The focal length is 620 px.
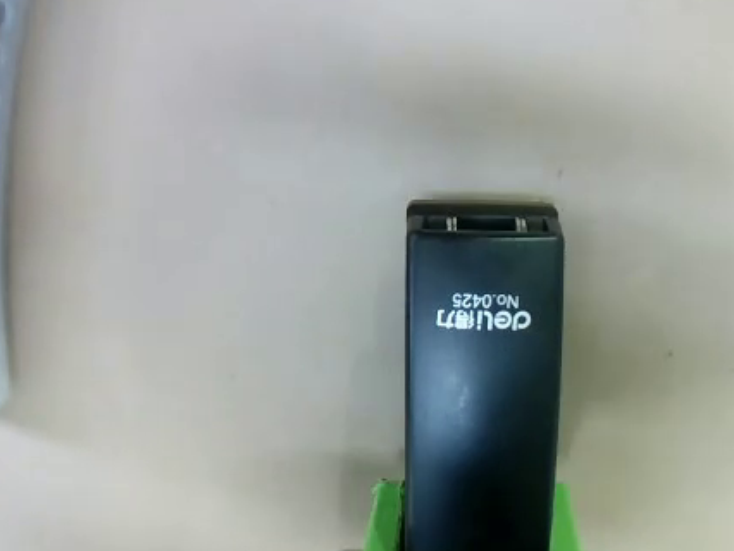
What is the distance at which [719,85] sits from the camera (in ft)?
0.441

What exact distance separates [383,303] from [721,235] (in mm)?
91

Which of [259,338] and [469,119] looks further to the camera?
[259,338]

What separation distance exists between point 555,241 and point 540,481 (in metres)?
0.044

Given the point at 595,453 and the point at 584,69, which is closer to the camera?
the point at 584,69

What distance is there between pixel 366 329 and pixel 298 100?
6.2 centimetres

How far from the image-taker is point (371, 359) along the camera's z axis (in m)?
0.165

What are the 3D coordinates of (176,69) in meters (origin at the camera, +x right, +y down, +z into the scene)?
(-0.051, -0.054, 0.153)

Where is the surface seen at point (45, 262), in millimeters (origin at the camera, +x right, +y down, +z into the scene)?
(-98, -6, 172)

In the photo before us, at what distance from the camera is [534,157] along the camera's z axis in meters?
0.146

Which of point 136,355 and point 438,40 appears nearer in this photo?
point 438,40

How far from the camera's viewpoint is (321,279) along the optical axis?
16.1cm

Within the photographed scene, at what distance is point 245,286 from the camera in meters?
0.165

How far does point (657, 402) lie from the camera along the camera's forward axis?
0.156 meters

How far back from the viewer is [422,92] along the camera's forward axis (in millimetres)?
146

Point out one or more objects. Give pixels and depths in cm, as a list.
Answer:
- stapler (479, 422): 10.6 cm

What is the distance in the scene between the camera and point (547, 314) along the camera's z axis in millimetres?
105

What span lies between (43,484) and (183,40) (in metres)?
0.156
